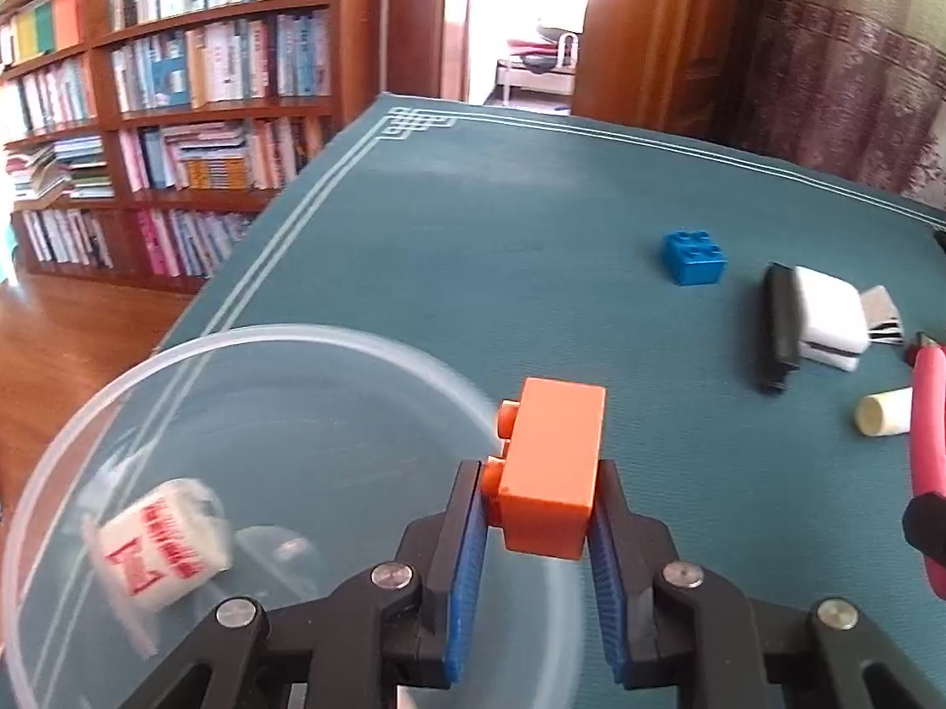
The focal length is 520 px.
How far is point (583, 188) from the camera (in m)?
0.402
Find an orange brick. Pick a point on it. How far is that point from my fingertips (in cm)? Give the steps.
Where the fingertips would meet: at (533, 479), depth ≈ 13.1 cm
Orange brick: at (537, 489), depth ≈ 10.2 cm
Ahead = object depth - fingertip depth = 10.2 - 13.1 = -2.9 cm
Right of the fingertips ≈ 0.1 cm
Down from the fingertips ≈ -0.6 cm
Total distance = sqrt(ahead^2 + right^2 + down^2) = sqrt((-2.9)^2 + 0.1^2 + (-0.6)^2) = 3.0 cm
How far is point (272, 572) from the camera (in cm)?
16.2
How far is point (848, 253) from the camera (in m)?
0.391
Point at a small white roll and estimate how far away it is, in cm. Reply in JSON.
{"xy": [883, 413], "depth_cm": 23.0}
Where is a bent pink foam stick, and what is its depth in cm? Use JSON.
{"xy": [931, 474], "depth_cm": 13.7}
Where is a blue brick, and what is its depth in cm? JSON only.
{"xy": [696, 260], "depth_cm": 30.7}
